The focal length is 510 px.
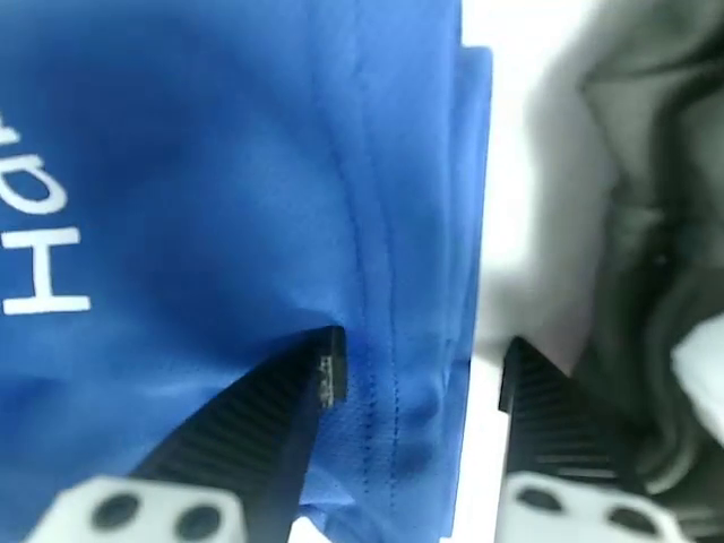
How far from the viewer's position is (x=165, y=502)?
7.4cm

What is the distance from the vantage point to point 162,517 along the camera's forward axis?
7.2 centimetres

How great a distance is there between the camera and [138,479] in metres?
0.08

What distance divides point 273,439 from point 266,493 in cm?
1.1

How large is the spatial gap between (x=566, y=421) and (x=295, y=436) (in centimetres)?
5.1

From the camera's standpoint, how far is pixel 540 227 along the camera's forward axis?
10.0 centimetres

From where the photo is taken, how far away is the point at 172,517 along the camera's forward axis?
0.235 ft

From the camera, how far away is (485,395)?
126 millimetres

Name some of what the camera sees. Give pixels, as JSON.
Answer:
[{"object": "blue shirt", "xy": [225, 169]}]

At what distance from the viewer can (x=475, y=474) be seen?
0.471ft

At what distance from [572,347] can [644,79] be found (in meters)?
0.06

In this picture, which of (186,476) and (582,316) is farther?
(582,316)

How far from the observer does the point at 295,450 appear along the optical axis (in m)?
0.10

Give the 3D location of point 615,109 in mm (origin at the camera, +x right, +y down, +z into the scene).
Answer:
(37, -24, 77)

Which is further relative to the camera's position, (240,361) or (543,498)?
(240,361)

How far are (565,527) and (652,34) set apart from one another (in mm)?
70

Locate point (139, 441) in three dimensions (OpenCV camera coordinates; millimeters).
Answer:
(-60, 44, 132)
